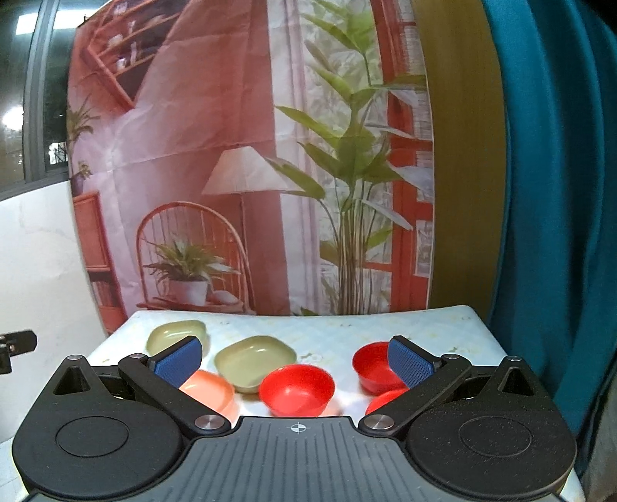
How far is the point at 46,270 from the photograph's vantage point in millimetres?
913

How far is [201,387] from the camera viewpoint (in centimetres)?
48.7

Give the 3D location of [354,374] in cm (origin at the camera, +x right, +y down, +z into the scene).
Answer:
(11.2, 19.6, 51.0)

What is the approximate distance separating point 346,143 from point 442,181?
0.843 feet

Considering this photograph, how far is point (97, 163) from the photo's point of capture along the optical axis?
800mm

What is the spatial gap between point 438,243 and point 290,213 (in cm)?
39.5

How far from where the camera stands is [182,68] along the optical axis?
63.9 cm

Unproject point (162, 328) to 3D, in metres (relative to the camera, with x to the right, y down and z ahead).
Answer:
(-0.336, 0.148, 0.672)

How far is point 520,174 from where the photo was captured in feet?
1.749

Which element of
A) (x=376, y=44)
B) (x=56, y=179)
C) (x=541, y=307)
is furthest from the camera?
(x=56, y=179)

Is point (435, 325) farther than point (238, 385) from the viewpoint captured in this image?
Yes

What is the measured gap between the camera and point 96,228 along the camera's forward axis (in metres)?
0.890

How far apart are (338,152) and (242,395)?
0.579m

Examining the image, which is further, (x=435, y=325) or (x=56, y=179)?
(x=56, y=179)

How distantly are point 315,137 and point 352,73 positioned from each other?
197 millimetres

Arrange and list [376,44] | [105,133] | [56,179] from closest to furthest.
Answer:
1. [376,44]
2. [105,133]
3. [56,179]

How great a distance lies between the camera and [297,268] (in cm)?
79.7

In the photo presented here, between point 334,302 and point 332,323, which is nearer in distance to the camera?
point 332,323

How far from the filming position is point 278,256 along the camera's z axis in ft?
2.612

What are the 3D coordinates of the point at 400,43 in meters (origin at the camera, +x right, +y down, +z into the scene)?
(0.265, -0.565, 0.521)

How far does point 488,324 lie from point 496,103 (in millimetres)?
665

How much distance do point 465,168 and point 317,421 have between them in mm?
769

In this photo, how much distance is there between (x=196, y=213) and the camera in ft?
2.612
